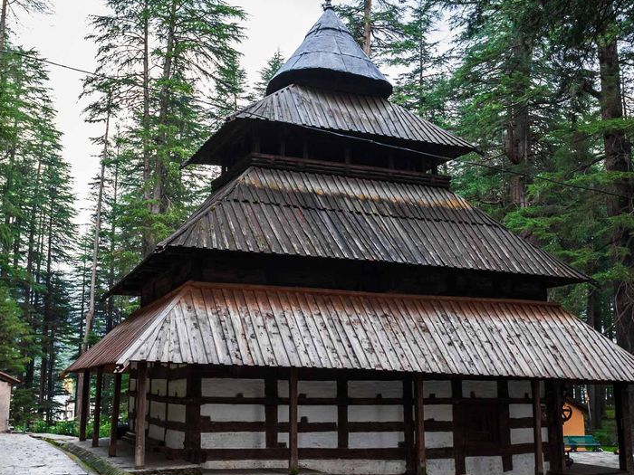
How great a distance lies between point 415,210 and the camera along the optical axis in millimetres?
18039

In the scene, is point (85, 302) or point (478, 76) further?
point (85, 302)

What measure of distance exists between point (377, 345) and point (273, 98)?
27.2ft

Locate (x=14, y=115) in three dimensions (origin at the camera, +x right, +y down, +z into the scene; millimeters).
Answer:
(-15048, -6078, 32801)

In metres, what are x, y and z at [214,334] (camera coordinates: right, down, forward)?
(-2.01, 1.90, 12.96)

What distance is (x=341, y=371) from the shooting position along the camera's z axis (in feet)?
50.0

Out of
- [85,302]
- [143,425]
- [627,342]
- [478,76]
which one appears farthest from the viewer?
[85,302]

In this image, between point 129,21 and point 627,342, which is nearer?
point 627,342

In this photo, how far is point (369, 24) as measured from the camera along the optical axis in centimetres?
3200

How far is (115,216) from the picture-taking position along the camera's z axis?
45.9 meters

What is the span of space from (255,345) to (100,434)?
1677 cm

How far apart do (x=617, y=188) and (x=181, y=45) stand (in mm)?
20790

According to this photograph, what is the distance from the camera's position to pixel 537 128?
31.7 m

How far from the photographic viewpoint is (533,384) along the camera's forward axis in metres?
15.6

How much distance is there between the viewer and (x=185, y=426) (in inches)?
562

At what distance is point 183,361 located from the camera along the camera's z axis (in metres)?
11.9

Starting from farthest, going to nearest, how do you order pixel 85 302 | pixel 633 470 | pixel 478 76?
1. pixel 85 302
2. pixel 478 76
3. pixel 633 470

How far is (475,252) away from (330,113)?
5840 millimetres

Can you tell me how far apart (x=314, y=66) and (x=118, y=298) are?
32.6m

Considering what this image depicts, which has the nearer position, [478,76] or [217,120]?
[478,76]

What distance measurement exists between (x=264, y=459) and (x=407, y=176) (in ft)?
29.7

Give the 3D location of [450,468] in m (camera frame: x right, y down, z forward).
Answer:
(3.17, 5.48, 15.70)

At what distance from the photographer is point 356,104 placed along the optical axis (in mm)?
20304
